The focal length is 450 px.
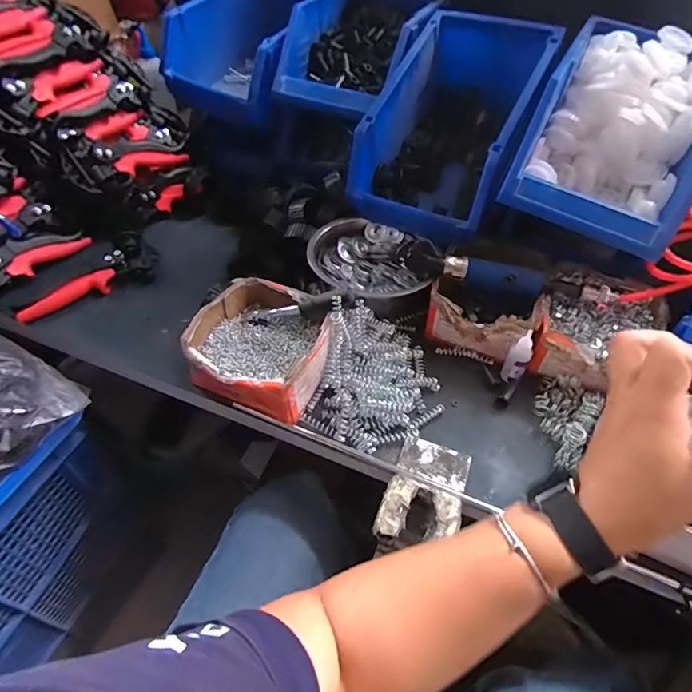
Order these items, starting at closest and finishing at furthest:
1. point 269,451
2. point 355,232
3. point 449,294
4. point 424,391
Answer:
1. point 424,391
2. point 449,294
3. point 355,232
4. point 269,451

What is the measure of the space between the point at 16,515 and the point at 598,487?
0.68 m

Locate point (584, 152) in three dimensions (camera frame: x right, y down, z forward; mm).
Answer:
(311, -252, 587)

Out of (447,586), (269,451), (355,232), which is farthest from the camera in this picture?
(269,451)

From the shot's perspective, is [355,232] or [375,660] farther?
[355,232]

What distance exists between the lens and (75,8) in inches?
28.15

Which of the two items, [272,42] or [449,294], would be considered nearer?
[449,294]

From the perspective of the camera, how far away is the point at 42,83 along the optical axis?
0.67 meters

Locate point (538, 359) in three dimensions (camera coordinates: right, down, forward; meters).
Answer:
(0.243, 0.018, 0.568)

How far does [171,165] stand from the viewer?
0.80 metres

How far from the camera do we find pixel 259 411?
1.742 feet

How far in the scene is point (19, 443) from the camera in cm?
56.4

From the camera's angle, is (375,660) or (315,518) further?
(315,518)

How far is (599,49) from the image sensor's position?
0.58 m

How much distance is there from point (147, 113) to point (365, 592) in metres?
0.84

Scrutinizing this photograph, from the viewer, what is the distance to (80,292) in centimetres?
65.0

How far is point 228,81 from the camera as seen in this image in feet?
3.06

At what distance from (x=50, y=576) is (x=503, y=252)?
2.807 ft

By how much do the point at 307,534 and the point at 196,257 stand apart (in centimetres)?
45.5

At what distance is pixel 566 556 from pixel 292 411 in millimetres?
307

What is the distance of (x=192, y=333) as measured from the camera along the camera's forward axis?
0.53m

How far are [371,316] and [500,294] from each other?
0.599 ft

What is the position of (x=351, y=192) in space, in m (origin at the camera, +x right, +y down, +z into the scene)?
(0.009, -0.228, 0.666)
